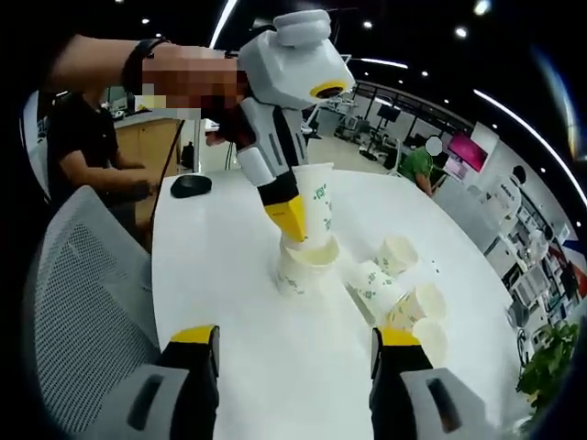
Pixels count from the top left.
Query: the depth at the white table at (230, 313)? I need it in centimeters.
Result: 22.9 cm
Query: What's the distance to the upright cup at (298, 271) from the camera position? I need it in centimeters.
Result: 21.6 cm
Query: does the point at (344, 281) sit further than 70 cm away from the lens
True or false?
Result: false
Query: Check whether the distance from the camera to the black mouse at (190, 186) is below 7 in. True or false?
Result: false
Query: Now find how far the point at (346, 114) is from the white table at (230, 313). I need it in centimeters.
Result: 553.4 cm
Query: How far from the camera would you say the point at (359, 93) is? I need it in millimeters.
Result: 4513 mm
